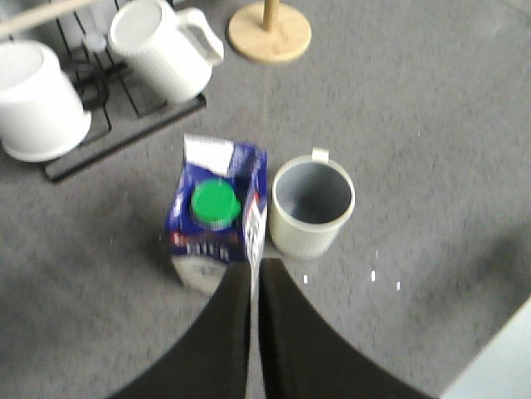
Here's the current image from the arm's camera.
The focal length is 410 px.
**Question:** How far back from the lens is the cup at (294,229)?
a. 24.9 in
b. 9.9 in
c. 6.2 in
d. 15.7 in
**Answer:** d. 15.7 in

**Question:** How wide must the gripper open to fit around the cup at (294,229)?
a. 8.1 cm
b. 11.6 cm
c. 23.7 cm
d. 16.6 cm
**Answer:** a. 8.1 cm

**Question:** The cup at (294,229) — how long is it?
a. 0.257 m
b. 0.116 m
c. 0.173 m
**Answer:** b. 0.116 m

